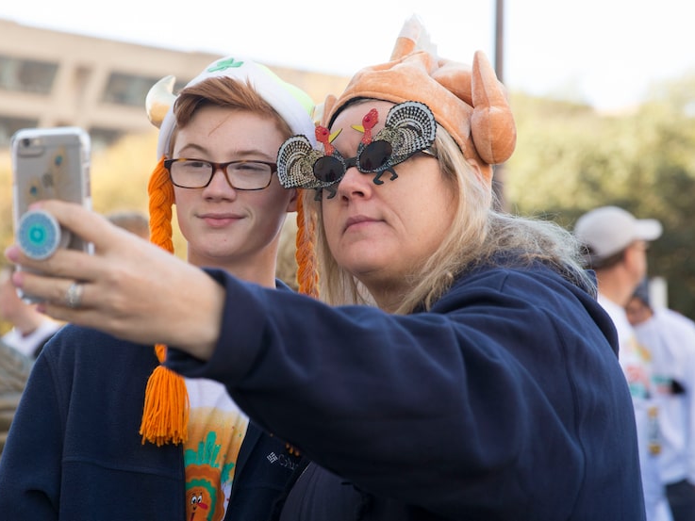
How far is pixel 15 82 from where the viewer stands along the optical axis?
4517cm

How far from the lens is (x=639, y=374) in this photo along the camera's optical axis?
4.97 metres

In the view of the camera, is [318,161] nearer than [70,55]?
Yes

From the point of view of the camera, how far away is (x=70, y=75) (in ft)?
145

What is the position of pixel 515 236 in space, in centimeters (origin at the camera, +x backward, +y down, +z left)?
(-195, -5, -36)

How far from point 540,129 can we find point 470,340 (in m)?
29.1

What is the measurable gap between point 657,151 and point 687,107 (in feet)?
7.48

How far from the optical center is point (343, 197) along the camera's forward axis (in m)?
2.14

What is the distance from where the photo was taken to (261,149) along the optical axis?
2.48 metres

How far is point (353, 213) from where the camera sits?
2086 mm

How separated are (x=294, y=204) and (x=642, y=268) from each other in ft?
11.5

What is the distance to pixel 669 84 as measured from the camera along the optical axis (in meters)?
28.8

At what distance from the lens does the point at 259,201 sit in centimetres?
248

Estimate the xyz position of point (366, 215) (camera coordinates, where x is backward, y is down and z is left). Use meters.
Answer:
(-2.06, -0.10, -0.04)

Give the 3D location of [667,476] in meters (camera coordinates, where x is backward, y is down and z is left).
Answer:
(-5.75, 1.36, -2.02)

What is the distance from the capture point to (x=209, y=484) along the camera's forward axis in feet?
7.55

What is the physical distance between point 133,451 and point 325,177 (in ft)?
2.74

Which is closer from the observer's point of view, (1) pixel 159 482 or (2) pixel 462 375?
(2) pixel 462 375

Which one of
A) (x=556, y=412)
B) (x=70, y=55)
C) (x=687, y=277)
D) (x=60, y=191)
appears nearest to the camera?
(x=60, y=191)

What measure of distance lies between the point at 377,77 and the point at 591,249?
354 cm

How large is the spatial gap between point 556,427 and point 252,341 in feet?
1.79

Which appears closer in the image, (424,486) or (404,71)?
(424,486)

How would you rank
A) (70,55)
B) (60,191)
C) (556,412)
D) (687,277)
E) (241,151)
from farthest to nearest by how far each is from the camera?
1. (70,55)
2. (687,277)
3. (241,151)
4. (556,412)
5. (60,191)
